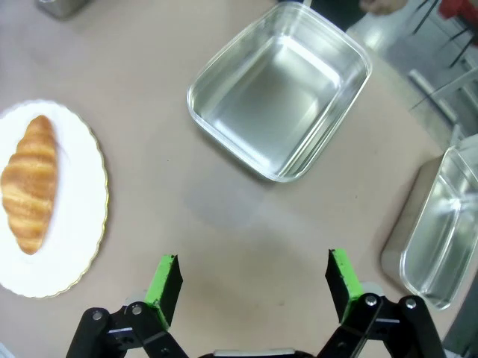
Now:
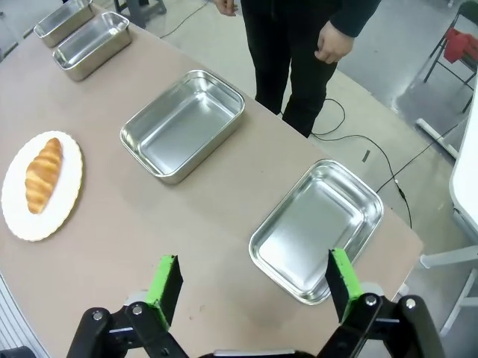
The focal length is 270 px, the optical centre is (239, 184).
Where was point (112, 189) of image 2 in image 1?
[168, 195]
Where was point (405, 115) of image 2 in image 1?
[398, 66]
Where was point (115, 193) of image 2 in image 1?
[175, 202]
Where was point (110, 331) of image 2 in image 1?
on the gripper
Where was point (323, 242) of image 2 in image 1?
[437, 233]
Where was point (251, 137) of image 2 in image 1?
[360, 106]
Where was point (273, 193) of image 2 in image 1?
[394, 182]
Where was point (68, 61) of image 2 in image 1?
out of view
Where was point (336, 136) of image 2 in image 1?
hidden
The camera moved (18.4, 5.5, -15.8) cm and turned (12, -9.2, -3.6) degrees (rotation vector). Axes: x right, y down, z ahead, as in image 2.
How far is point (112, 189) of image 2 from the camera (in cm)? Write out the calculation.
Match in image 1: (168, 195)
Lens distortion: too large to triangulate
Depth ≈ 42.2 cm
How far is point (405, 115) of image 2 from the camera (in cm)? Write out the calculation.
Match in image 1: (398, 66)
Lens distortion: too large to triangulate
Depth ≈ 147.6 cm
